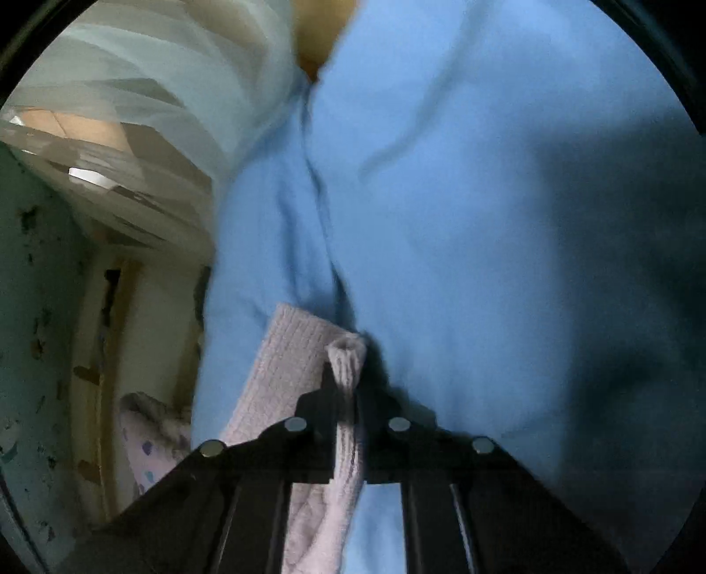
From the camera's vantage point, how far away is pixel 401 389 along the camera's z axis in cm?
10.1

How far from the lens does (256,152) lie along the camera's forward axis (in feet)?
0.452

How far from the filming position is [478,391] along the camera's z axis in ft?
0.248

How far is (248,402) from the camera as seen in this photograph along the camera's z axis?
4.09 inches

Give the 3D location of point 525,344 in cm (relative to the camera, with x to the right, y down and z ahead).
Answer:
(5.3, 1.2, 6.5)

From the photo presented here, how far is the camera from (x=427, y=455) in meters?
0.063

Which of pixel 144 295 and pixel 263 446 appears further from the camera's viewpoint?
pixel 144 295

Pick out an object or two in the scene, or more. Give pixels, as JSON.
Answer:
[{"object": "sheer curtain", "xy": [154, 110]}]

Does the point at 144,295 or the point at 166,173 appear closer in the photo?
the point at 166,173

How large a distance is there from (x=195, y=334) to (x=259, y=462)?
47.73 inches

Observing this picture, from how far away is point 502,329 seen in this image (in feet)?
0.233

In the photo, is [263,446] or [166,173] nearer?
[263,446]

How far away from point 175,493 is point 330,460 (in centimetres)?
4.4

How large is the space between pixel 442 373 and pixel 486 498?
0.153 ft

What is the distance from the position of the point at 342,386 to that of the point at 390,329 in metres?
0.029

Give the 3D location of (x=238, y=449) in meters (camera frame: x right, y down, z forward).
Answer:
(-0.029, 0.041, 0.064)

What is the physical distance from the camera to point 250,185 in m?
0.140

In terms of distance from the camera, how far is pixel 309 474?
6.1 cm
